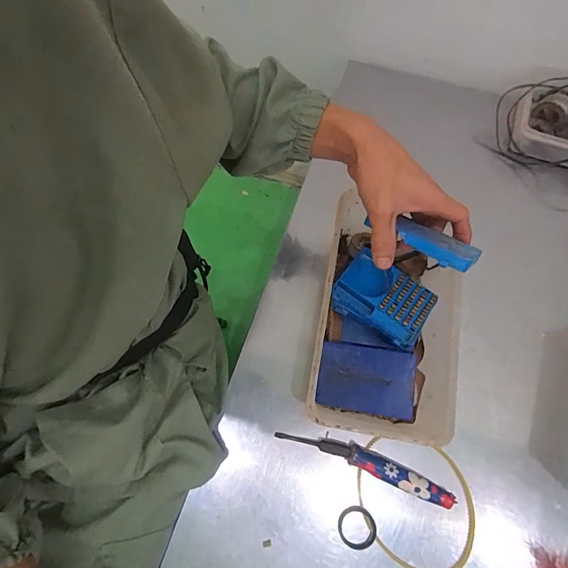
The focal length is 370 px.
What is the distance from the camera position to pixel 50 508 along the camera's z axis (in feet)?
1.39

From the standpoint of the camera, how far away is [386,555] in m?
0.42

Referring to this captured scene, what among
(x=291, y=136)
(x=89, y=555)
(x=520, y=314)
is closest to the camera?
(x=291, y=136)

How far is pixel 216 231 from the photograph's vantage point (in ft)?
3.52

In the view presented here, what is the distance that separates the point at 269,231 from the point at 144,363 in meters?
0.69

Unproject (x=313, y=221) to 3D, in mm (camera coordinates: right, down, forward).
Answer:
(53, -114, 687)

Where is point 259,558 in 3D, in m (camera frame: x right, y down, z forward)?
(-0.027, 0.308, 0.419)

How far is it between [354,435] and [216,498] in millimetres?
181

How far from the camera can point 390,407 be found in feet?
1.33

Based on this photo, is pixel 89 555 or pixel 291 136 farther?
pixel 89 555

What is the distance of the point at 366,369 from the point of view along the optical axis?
1.365ft

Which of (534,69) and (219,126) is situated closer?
(219,126)

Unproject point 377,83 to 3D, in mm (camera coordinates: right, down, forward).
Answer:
(158, -337, 629)

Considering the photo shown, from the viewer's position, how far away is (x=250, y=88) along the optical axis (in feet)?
1.11

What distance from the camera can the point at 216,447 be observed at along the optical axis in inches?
16.85

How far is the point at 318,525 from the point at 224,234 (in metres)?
0.79

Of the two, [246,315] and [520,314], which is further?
[246,315]

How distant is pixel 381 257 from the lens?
0.36 meters

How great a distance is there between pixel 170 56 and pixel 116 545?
0.45m

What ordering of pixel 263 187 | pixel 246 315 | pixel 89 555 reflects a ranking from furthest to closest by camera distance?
1. pixel 263 187
2. pixel 246 315
3. pixel 89 555

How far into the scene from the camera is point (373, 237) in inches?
13.70

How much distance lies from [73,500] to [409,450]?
38.7 centimetres

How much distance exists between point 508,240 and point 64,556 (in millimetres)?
775
